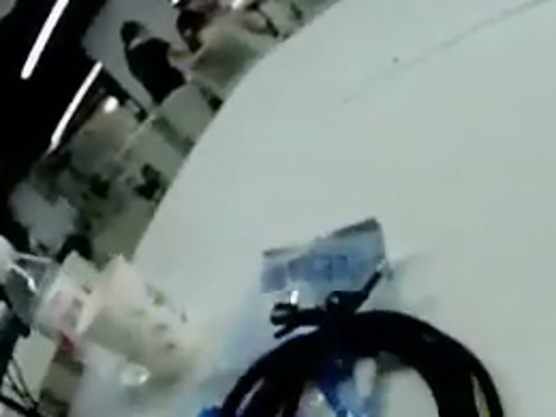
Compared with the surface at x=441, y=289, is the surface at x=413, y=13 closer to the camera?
no

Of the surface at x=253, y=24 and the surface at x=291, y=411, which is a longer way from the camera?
surface at x=253, y=24

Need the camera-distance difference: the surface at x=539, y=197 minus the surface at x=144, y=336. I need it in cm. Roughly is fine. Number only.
-13

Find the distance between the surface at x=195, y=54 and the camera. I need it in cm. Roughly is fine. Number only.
278

